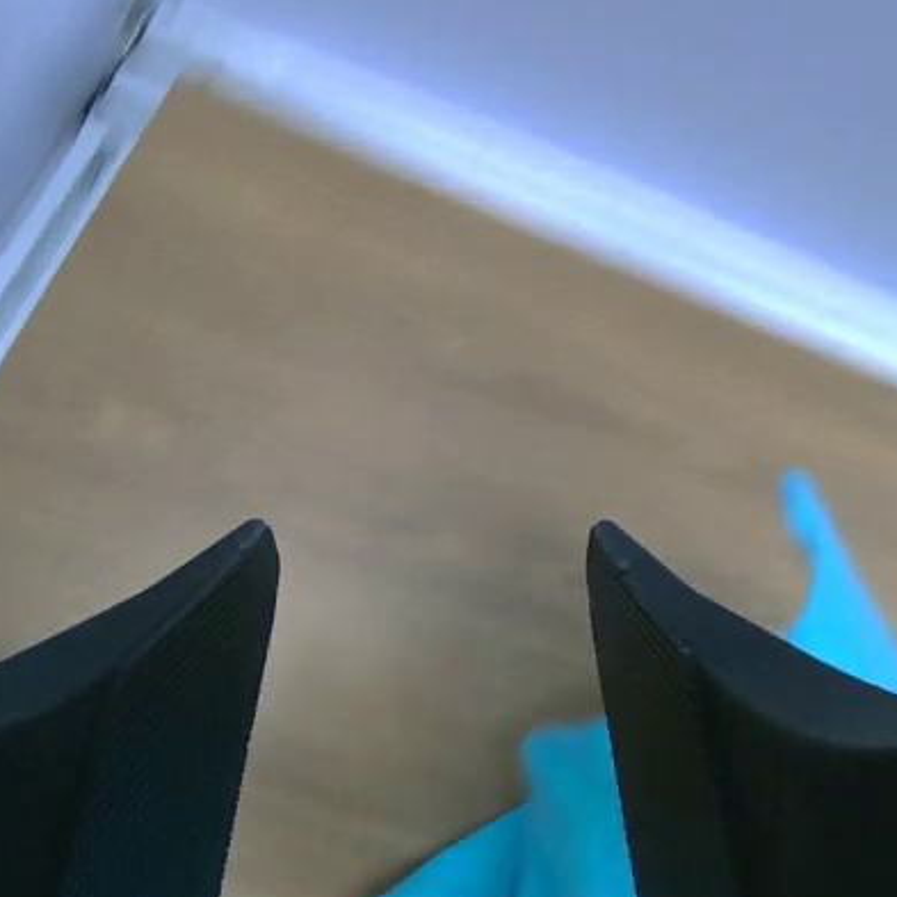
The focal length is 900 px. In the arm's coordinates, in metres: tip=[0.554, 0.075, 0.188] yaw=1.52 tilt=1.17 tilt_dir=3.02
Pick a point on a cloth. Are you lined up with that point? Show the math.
Cloth: pixel (532, 893)
Where the gripper would land if lowered vertically: (358, 622)
Error right in the image ≈ 0.061 m
Error up in the image ≈ -0.088 m
Image right, in the arm's axes = (cos(yaw), sin(yaw)) = (cos(1.52), sin(1.52)) = (0.051, 0.999)
Image up, in the arm's axes = (-sin(yaw), cos(yaw)) = (-0.999, 0.051)
Move = error right · image right + error up · image up = 0.061 · (0.051, 0.999) + (-0.088) · (-0.999, 0.051) = (0.091, 0.056) m
Goal = tip + move = (0.554, 0.075) + (0.091, 0.056) = (0.645, 0.131) m
Length of the move = √(0.091² + 0.056²) = 0.107 m
Lined up (within 0.02 m)? 0.107 ≥ 0.02, so no
